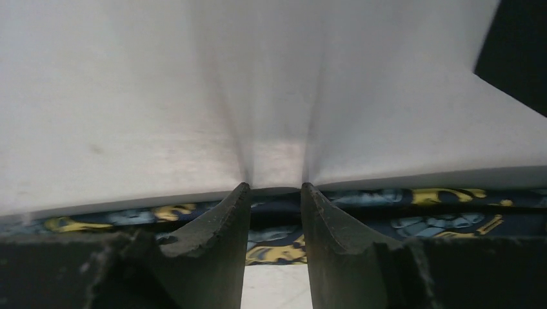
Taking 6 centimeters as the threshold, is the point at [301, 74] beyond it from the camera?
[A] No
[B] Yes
[B] Yes
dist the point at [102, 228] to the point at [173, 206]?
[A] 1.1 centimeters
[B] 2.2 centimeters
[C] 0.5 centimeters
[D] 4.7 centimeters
[D] 4.7 centimeters
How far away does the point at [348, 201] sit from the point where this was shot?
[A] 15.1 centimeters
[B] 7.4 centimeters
[A] 15.1 centimeters
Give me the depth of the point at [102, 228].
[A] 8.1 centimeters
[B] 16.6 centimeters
[B] 16.6 centimeters
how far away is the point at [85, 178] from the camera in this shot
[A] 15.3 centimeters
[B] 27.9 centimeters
[A] 15.3 centimeters
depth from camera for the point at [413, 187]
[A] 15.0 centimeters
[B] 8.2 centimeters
[A] 15.0 centimeters
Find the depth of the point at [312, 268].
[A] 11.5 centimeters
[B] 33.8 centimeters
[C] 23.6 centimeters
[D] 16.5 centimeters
[A] 11.5 centimeters
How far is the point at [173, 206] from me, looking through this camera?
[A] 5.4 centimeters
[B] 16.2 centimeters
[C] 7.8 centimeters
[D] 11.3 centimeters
[B] 16.2 centimeters
